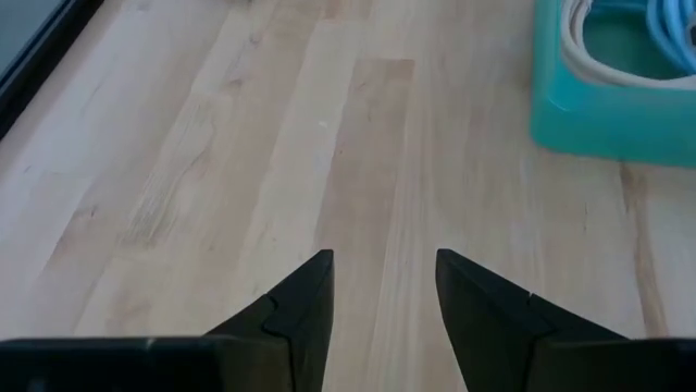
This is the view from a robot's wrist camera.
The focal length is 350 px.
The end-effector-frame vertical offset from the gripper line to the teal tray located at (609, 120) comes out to 3 centimeters up.
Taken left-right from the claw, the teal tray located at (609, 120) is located 14 centimeters right.
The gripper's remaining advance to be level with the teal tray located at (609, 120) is 11 centimeters.
